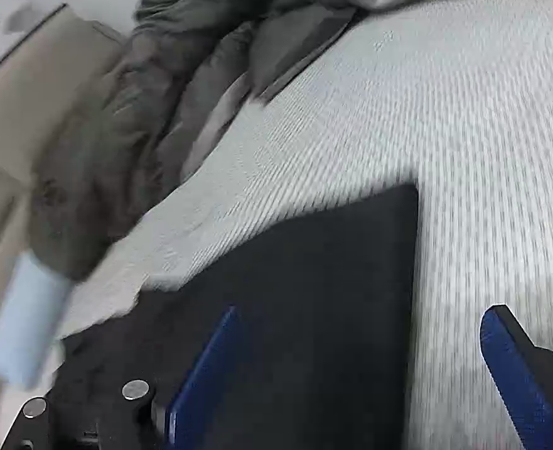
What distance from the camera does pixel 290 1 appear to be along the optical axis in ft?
1.716

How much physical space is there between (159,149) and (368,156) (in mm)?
499

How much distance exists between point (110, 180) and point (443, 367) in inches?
28.28

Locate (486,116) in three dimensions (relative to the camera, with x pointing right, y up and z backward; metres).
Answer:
(0.128, 0.068, -0.205)

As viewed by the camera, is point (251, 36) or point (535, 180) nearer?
point (535, 180)

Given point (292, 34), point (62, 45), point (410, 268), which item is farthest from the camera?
point (62, 45)

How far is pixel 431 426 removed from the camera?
13.7 centimetres

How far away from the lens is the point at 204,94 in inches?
25.39

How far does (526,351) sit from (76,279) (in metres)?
0.992

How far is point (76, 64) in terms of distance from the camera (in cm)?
153.3

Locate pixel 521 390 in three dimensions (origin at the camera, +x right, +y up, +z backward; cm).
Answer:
(5.3, -3.9, -6.8)

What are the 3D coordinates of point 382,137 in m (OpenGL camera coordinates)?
(0.078, 0.066, -0.273)

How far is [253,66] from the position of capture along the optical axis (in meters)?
0.578

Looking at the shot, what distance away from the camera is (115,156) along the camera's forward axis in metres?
0.700

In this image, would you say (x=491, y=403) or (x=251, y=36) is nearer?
(x=491, y=403)

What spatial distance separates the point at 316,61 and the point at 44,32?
5.497ft

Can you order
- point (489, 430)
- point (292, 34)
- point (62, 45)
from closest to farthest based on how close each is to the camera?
point (489, 430)
point (292, 34)
point (62, 45)

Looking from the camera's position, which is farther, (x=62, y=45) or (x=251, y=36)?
(x=62, y=45)

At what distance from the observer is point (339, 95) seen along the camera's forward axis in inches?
14.33

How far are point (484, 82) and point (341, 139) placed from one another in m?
0.128

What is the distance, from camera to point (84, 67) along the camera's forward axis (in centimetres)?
155.9

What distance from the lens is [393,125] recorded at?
0.272 meters

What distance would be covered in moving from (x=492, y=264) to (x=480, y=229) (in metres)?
0.022
